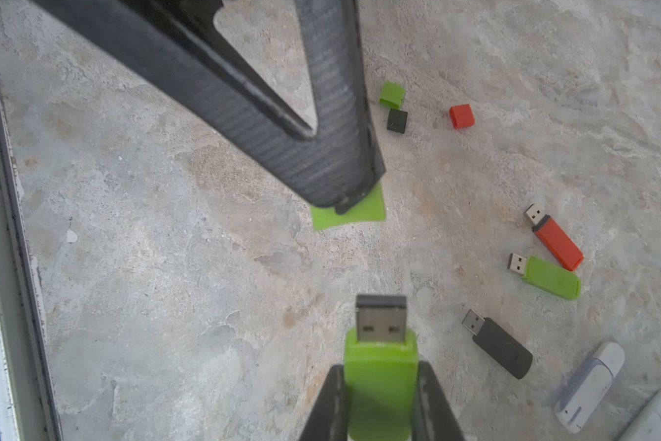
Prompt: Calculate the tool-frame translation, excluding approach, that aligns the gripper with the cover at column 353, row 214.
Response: left: 0.3 in, then up: 1.8 in

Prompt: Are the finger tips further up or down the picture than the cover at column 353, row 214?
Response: down

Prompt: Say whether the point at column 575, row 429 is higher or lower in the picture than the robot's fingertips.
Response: lower

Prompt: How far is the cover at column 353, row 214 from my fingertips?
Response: 1.9 in

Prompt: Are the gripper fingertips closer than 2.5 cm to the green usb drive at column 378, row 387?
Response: yes

